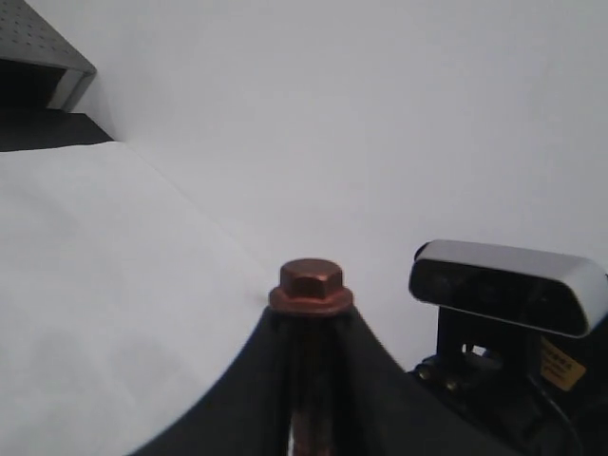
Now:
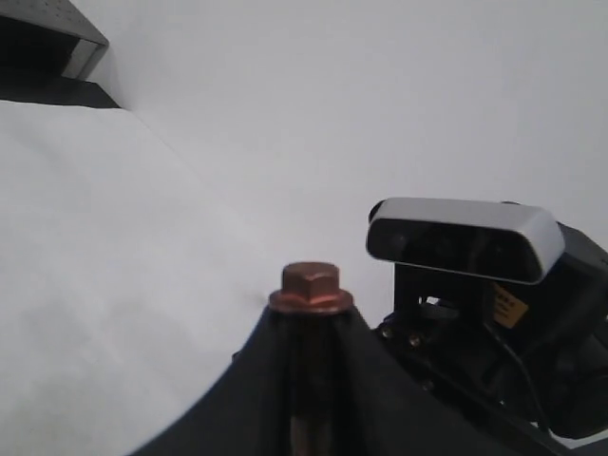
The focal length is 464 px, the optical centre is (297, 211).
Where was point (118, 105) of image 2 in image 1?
[109, 137]
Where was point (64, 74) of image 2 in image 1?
[48, 106]
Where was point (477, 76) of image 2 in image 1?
[489, 104]
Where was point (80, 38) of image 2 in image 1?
[66, 69]
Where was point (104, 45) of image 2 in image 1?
[91, 73]
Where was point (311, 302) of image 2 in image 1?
moved
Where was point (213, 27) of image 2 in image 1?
[209, 53]
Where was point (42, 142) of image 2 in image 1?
[37, 196]
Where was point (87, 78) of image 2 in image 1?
[74, 108]
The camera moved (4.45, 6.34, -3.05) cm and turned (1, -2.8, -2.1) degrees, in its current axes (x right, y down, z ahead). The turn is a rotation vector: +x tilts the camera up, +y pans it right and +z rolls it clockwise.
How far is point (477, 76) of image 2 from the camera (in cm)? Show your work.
Match in image 1: (489, 104)
Lens distortion: small
Without the rotation = (489, 104) rotated by (-1, 2.8, 2.1) degrees = (519, 118)
Parallax in x = 519 - 477 = 42 px
Pixels from centre = 519 - 297 = 222 px
Depth = (focal length * move right - pixels from centre * move ahead) / parallax = (464 * 4.45 - 222 * (-3.05)) / 42 = (2064.8 - (-677.1)) / 42 = 2741.9 / 42 = 65.3 cm
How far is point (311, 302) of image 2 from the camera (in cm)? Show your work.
Match in image 1: it moved, so can't triangulate
Estimated depth ≈ 10.4 cm
